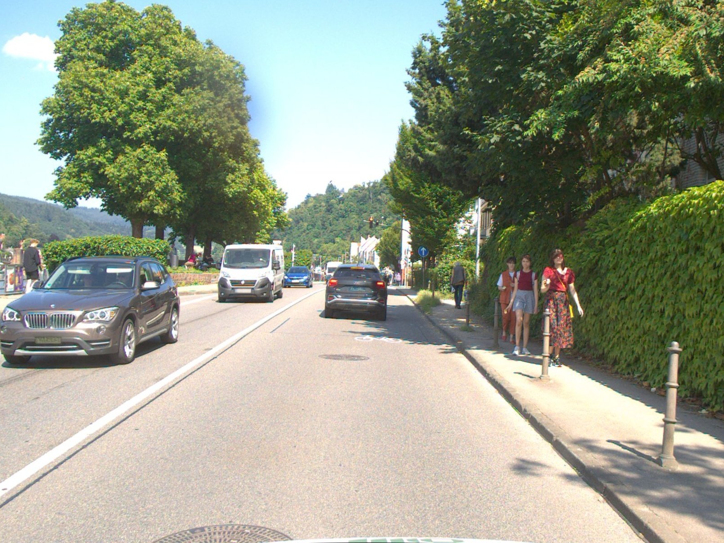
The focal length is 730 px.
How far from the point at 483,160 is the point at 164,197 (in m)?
33.0

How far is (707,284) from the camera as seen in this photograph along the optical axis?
7.96 meters

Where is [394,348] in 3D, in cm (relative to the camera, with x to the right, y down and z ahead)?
(60, 134, 1340)

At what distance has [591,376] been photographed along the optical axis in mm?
9681

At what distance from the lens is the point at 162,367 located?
10.1 metres

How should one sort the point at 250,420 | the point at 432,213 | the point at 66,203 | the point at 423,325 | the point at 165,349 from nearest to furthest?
1. the point at 250,420
2. the point at 165,349
3. the point at 423,325
4. the point at 432,213
5. the point at 66,203

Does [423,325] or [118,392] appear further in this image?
[423,325]

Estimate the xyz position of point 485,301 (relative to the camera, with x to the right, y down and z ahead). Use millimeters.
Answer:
(3876, 903, 22907)

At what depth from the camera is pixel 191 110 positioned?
44.1 meters

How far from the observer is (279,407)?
301 inches

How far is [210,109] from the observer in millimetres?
44881

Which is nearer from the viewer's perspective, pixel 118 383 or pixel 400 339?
pixel 118 383

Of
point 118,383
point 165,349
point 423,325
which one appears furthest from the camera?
point 423,325

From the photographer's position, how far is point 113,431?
21.2 ft

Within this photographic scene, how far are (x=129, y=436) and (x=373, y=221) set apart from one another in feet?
178

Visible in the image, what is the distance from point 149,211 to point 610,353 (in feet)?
118

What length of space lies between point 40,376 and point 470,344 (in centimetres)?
743

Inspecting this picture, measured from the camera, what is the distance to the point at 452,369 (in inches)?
433

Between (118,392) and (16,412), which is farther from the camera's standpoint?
(118,392)

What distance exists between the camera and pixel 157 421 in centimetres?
675

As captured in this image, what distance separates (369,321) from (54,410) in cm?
1264

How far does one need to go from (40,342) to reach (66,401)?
275 cm

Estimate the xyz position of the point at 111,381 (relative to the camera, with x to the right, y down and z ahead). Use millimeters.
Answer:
(-3048, 1276, 8937)
